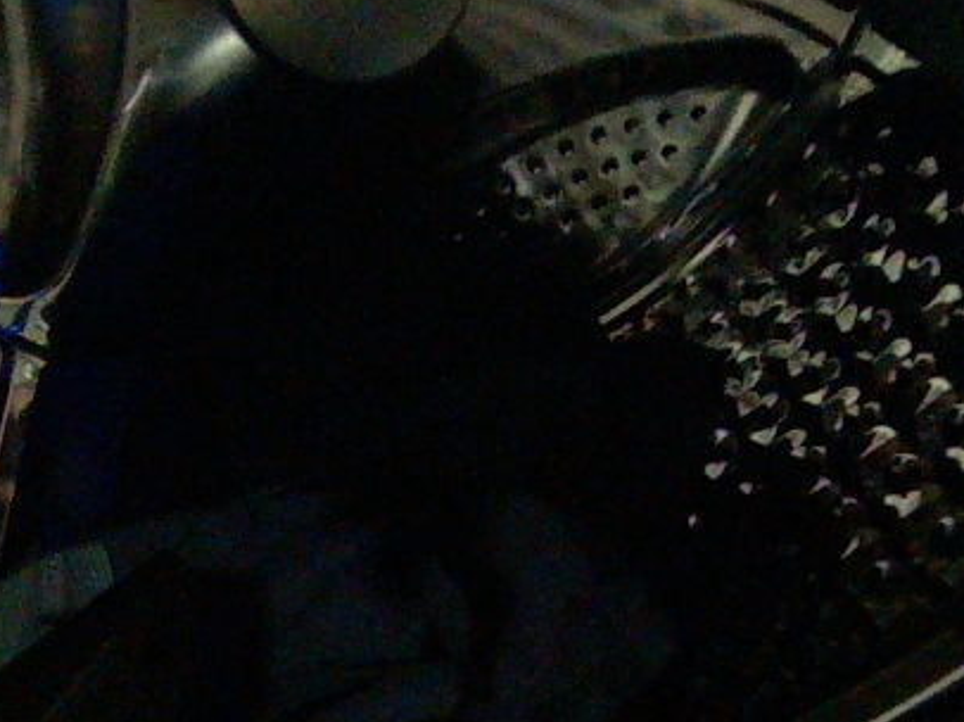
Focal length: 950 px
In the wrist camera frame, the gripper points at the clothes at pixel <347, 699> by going down.
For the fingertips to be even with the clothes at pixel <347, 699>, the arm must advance 10.8 cm.
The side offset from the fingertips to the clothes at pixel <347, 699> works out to 4.5 cm to the left.
